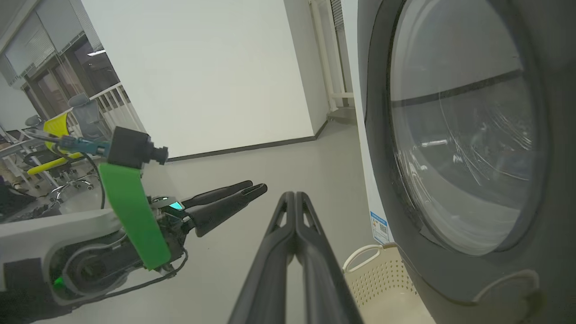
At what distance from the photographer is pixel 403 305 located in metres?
0.479

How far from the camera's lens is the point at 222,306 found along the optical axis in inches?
23.58

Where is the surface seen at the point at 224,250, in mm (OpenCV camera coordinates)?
(-231, 329, 806)

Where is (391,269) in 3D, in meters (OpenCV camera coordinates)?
(0.246, 0.255, 0.513)

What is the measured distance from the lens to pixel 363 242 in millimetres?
666

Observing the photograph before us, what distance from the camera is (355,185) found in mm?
955

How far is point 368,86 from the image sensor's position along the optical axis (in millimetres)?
413

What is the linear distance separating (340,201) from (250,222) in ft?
1.254

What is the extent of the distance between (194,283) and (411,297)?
2.073 feet

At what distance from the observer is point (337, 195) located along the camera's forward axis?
0.922 meters

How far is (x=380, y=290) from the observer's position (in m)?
0.513

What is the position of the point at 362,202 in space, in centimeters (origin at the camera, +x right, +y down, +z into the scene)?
(29.0, 15.7, 84.4)

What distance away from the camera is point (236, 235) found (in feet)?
2.834

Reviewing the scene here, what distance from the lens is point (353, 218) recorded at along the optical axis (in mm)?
774

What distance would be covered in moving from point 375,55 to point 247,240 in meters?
0.720
